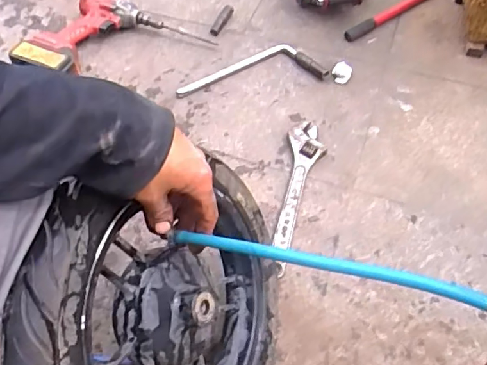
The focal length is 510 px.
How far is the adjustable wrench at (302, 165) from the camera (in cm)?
81.1
